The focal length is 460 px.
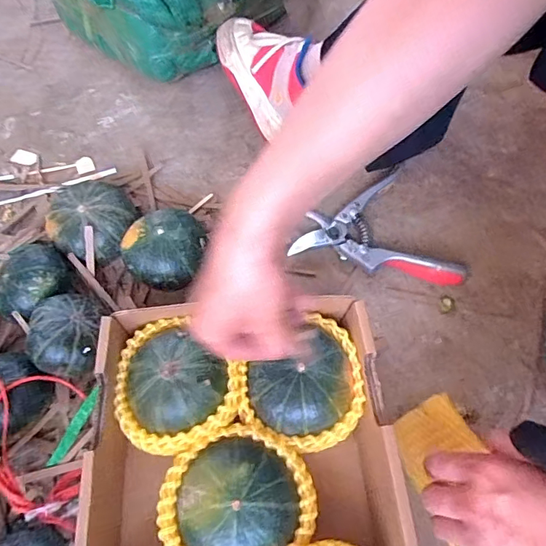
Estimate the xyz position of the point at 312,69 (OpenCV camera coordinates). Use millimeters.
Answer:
(42, -217, 490)

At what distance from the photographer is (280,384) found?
1.196 feet

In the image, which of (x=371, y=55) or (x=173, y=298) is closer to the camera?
(x=371, y=55)

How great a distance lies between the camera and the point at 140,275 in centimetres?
44.1

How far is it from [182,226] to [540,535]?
36.5 cm

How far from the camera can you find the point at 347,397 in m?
0.375

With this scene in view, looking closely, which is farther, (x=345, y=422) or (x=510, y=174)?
(x=510, y=174)

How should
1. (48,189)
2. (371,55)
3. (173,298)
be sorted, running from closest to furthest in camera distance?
(371,55) → (173,298) → (48,189)

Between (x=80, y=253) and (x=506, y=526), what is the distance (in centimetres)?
42.3

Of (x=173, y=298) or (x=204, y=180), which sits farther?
(x=204, y=180)

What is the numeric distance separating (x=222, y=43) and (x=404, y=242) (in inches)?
13.15

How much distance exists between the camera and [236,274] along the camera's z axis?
27.4 centimetres

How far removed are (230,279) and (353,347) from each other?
16.4cm

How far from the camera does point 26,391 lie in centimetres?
38.7

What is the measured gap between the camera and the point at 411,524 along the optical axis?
315 millimetres

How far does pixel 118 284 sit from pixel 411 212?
33.8 cm

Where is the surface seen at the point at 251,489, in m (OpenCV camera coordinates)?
(-0.016, 0.154, 0.327)

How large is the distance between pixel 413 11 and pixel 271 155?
3.99 inches

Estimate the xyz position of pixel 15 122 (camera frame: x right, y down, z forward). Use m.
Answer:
(-0.341, -0.199, 0.606)

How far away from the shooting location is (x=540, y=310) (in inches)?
18.43

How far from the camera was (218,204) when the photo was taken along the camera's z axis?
535mm

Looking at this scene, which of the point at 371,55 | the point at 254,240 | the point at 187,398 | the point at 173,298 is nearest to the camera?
the point at 371,55

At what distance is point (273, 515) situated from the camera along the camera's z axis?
0.324m
